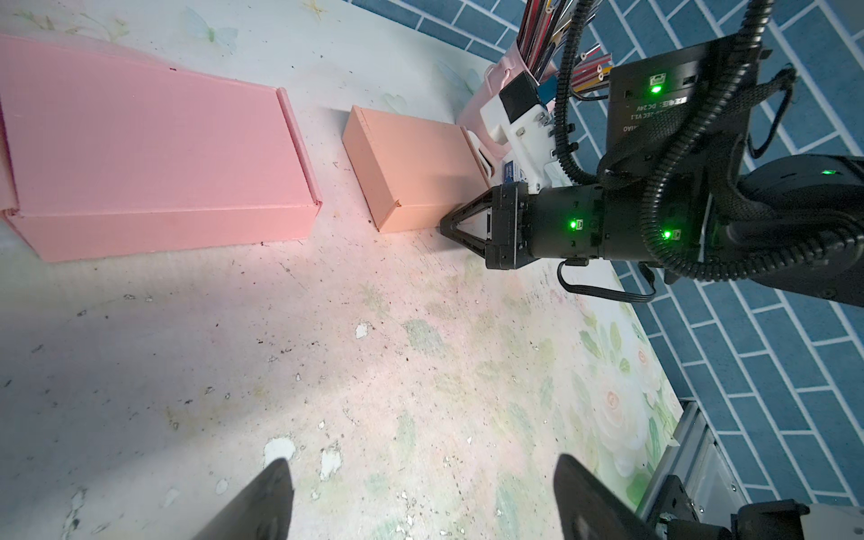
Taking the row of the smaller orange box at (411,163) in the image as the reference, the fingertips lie below it.
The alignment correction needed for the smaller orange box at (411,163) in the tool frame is 6 millimeters to the left and 61 millimeters up.
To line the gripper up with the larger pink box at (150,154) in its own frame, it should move 157 millimeters to the left and 77 millimeters up.
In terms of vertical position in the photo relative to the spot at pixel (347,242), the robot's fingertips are further down.
